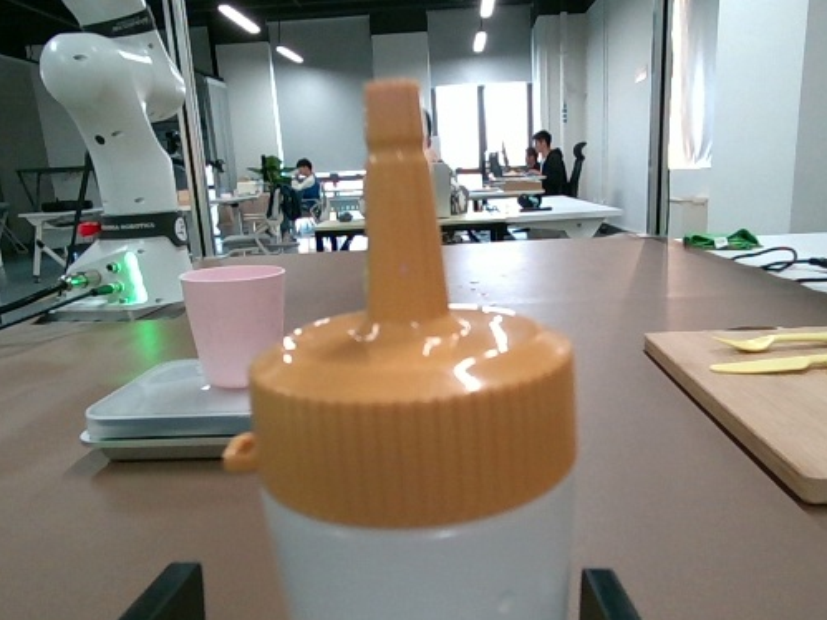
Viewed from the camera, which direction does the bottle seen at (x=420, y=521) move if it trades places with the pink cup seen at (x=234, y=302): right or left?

left

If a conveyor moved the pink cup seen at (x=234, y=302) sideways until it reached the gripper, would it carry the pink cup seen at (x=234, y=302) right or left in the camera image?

right

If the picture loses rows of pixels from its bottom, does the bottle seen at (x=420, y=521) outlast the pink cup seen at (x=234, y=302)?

no

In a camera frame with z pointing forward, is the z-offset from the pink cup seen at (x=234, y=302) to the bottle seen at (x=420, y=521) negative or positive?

negative

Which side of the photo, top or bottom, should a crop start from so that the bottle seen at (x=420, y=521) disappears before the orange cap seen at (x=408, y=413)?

bottom

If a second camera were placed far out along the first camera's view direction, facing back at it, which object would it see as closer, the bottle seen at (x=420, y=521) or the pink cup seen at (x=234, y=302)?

the pink cup

